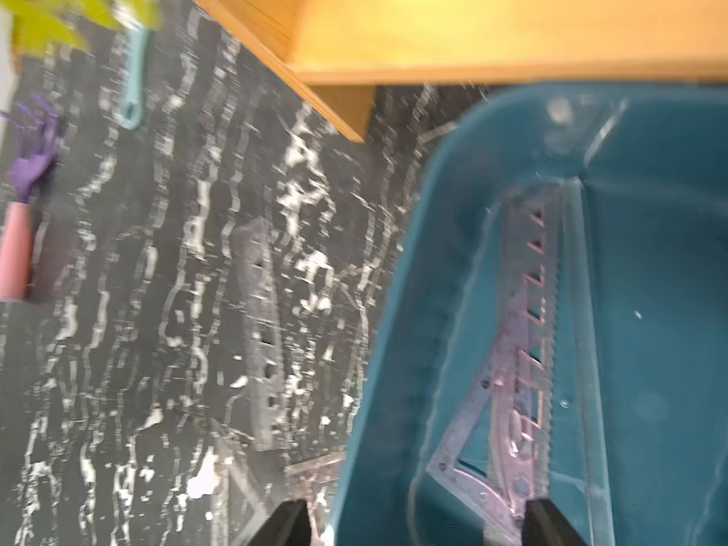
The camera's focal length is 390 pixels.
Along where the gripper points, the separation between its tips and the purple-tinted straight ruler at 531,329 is 12.2 cm.
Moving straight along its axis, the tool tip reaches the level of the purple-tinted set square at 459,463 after 9.6 cm.
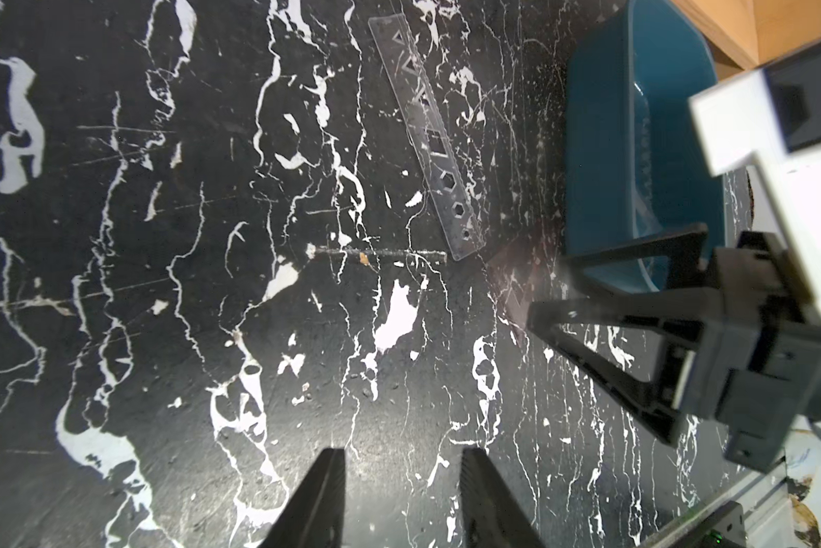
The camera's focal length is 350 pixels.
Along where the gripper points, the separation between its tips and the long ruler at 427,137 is 19.1 cm.
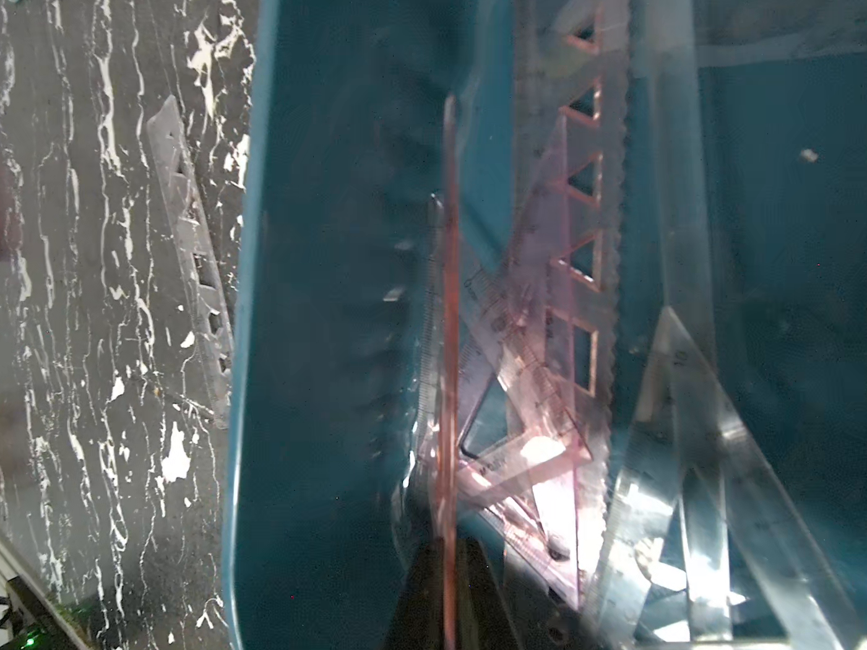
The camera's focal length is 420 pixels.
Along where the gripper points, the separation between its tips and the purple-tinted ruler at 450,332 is 6.2 cm.
